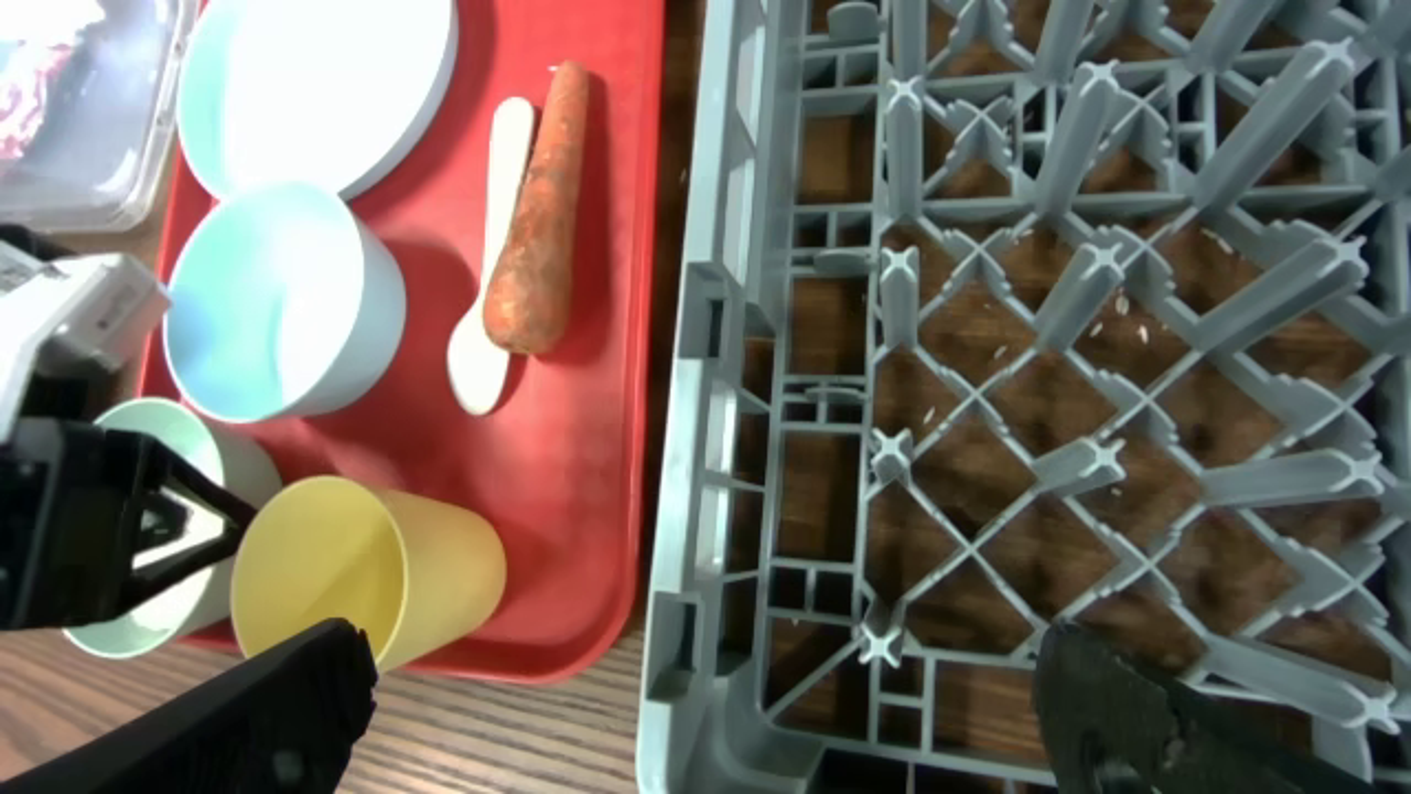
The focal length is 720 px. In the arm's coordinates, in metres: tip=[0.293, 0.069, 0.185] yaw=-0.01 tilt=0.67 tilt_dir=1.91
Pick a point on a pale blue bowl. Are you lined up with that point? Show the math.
Pale blue bowl: at (278, 307)
Going straight down, the gripper lands at: (828, 581)
Error right in the picture ≈ -0.286 m
Error up in the picture ≈ 0.133 m
Picture right, in the arm's axes = (cos(yaw), sin(yaw)) = (cos(-0.01), sin(-0.01)) = (1.000, -0.010)
Picture up, in the arm's axes = (-sin(yaw), cos(yaw)) = (0.010, 1.000)
Move = error right · picture right + error up · picture up = -0.286 · (1.000, -0.010) + 0.133 · (0.010, 1.000) = (-0.285, 0.136) m
New position = tip + move = (0.293, 0.069) + (-0.285, 0.136) = (0.008, 0.205) m
Length of the move = √((-0.285)² + 0.136²) = 0.316 m
Lined up (within 0.02 m)? 0.316 ≥ 0.02, so no
